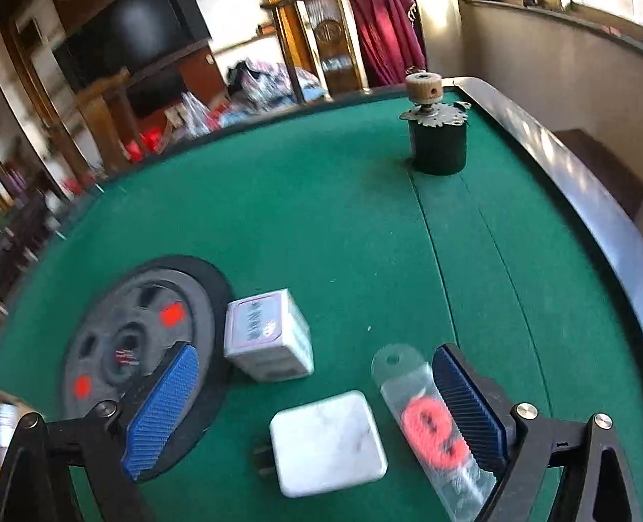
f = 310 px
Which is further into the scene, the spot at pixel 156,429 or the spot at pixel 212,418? Looks like the spot at pixel 212,418.
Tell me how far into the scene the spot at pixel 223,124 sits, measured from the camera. Maybe 158.1 cm.
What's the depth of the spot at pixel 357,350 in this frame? Approximately 18.6 cm.
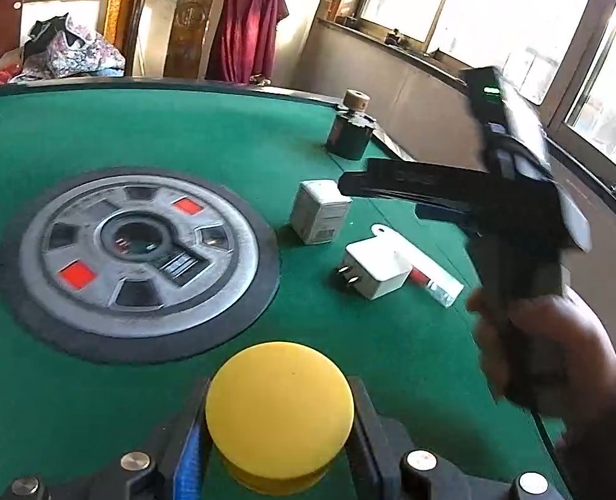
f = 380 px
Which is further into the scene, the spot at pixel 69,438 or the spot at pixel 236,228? Looks like the spot at pixel 236,228.
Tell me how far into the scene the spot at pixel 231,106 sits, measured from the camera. Maybe 57.5 cm.
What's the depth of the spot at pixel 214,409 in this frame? Approximately 8.8 cm.
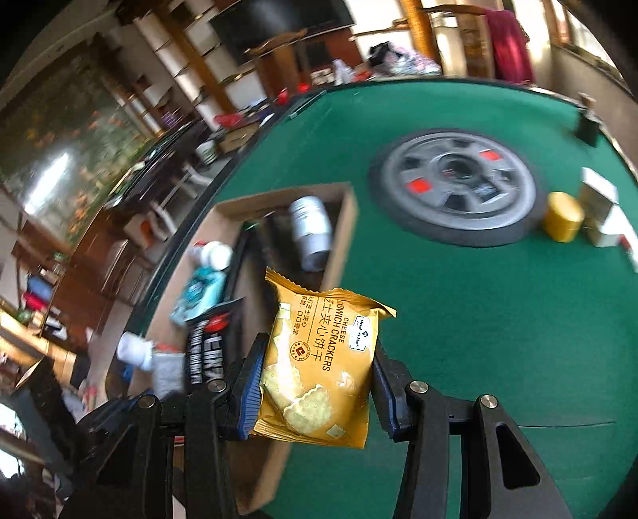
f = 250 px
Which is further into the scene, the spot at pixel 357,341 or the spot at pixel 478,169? Looks like the spot at pixel 478,169.
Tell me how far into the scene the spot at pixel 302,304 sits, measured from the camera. Maybe 10.8 cm.
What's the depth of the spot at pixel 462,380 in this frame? Approximately 14.3 cm.
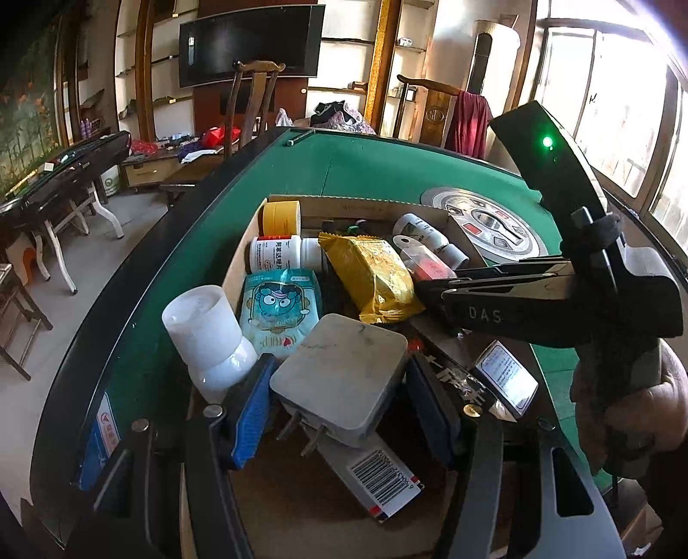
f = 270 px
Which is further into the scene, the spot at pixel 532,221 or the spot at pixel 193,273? Looks like the spot at pixel 532,221.
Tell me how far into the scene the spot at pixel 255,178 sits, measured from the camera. Maybe 37.3 cm.
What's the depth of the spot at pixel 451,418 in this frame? Approximately 6.8 cm.
